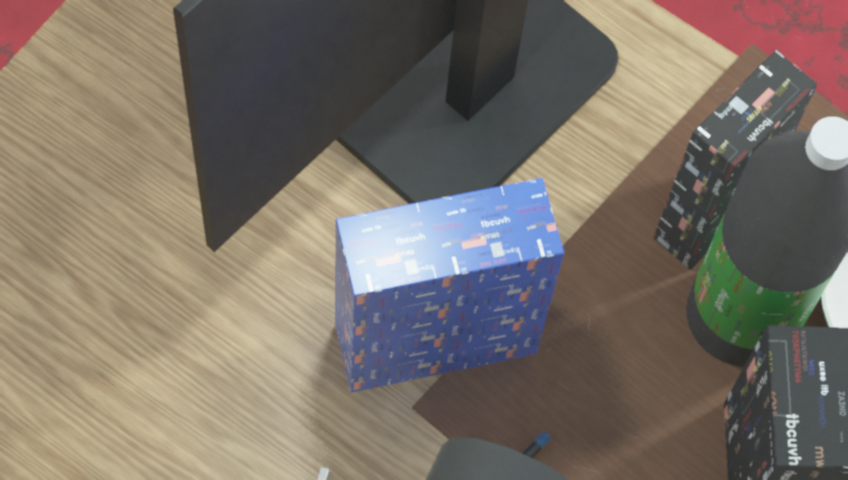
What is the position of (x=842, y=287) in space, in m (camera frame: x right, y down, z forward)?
(0.323, 0.037, 1.573)

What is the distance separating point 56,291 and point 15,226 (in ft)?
0.21

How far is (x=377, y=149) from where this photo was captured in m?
1.61

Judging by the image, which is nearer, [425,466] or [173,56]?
[425,466]

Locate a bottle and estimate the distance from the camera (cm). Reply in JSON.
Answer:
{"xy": [774, 242], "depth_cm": 135.2}

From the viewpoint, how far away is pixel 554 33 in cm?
165.7

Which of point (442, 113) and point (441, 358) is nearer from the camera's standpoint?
point (441, 358)

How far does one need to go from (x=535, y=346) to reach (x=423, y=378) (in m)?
0.09

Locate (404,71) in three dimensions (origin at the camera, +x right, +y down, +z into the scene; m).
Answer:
(-0.014, -0.124, 1.501)

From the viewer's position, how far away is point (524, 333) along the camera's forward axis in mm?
1504

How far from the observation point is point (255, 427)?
1526 mm

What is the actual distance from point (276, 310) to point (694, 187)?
0.33 m

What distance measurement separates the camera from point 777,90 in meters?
1.44

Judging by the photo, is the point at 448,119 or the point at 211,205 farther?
the point at 448,119

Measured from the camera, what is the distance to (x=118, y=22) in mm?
1655

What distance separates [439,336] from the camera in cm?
146.6

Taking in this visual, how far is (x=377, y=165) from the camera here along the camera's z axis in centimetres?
160.4

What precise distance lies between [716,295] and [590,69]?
0.836ft
